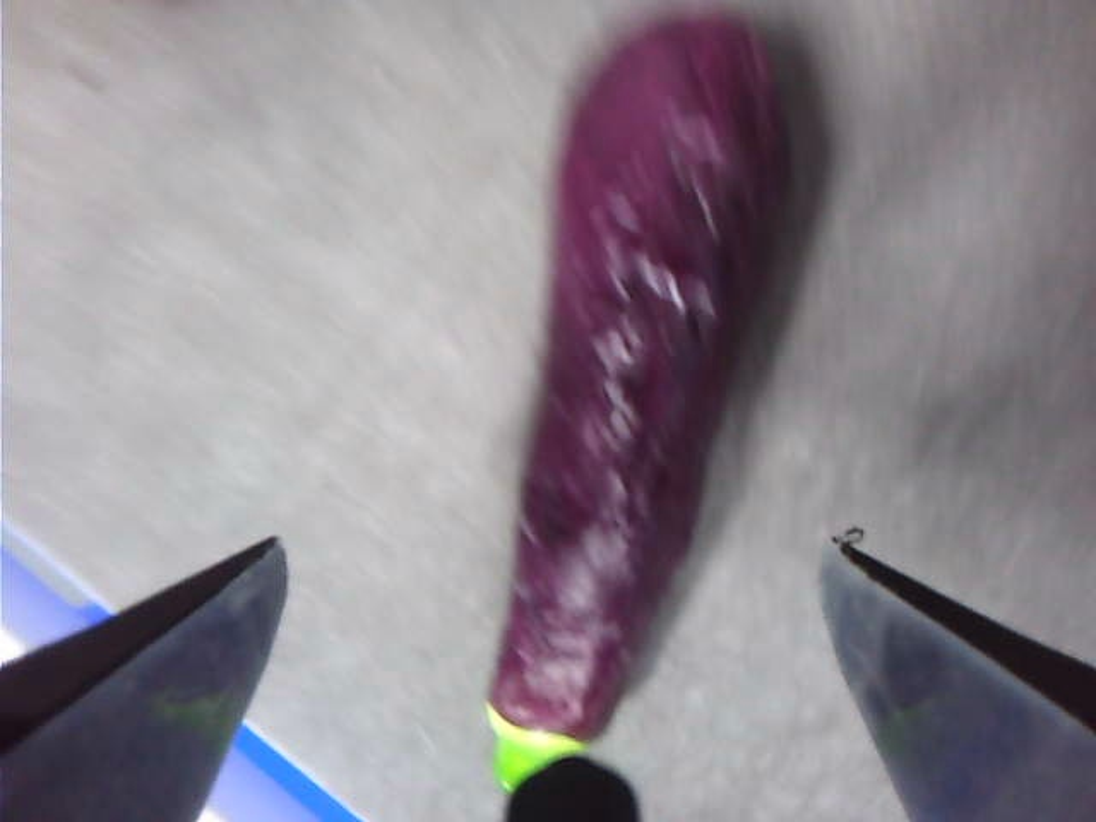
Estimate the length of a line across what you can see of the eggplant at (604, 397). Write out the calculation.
True size: about 3.6 cm
Opposite edges: (542, 389), (720, 413)
Size in pixels = sqrt((720 - 542)^2 + (413 - 389)^2) = 180 px
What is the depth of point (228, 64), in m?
0.182
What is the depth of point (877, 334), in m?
0.161
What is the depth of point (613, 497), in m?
0.145
